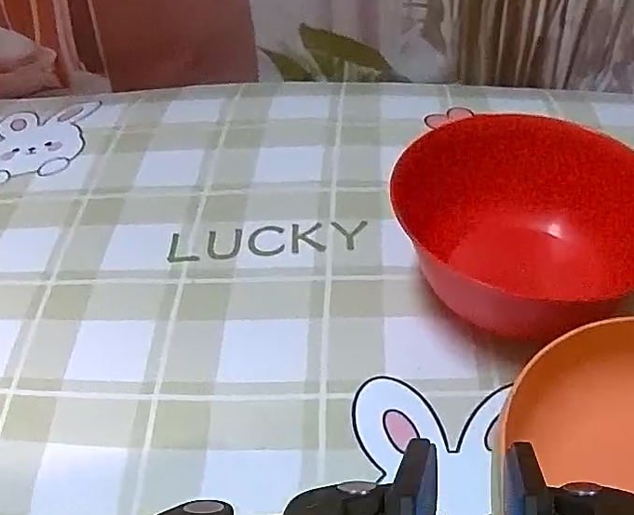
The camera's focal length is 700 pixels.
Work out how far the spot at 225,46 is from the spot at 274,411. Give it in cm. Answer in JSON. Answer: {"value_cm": 27.7}
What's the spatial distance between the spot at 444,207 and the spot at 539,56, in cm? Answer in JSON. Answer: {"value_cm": 20.3}
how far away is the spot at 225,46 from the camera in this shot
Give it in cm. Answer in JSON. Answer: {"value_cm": 44.9}
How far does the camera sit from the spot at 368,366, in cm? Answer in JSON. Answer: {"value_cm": 26.6}
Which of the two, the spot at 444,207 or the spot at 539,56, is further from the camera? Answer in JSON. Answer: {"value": "spot at 539,56"}
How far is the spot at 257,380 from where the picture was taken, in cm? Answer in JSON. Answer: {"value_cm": 26.5}
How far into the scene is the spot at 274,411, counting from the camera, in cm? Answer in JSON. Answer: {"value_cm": 25.5}
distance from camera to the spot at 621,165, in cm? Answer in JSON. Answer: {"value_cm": 27.3}
